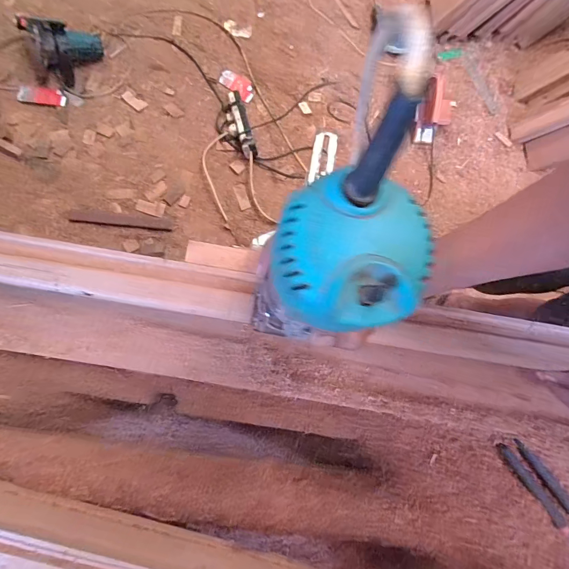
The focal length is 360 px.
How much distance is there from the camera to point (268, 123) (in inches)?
51.24

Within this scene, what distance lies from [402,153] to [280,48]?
691mm

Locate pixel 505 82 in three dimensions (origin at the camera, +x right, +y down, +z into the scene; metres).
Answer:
(0.913, -0.833, 1.481)

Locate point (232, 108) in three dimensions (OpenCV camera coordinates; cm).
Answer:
(-18.4, -61.7, 125.8)

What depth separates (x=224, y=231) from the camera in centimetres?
120.8

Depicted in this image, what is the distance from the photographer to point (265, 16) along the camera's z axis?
5.048 ft

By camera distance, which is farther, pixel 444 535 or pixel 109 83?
pixel 109 83

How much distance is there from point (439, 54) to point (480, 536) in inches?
70.56

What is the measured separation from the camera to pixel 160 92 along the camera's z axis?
4.454 ft

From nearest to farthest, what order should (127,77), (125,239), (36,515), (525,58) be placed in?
1. (36,515)
2. (125,239)
3. (127,77)
4. (525,58)

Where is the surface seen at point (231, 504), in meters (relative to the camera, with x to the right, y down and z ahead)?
(-0.057, 0.237, 0.385)

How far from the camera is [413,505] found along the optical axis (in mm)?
417

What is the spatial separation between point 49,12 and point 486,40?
6.081 ft

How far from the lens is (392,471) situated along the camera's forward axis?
43.9 centimetres

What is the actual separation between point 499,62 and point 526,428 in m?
1.696

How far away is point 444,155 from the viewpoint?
1334 mm

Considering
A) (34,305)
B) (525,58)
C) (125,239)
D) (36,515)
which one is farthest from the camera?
(525,58)

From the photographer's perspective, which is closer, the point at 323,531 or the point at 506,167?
the point at 323,531

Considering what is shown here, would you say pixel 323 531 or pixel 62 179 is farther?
pixel 62 179

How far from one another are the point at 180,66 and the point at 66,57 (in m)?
0.391

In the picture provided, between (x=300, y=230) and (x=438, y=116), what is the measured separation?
1.526 meters

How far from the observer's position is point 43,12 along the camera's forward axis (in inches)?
58.85

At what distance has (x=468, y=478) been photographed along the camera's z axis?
0.429 meters
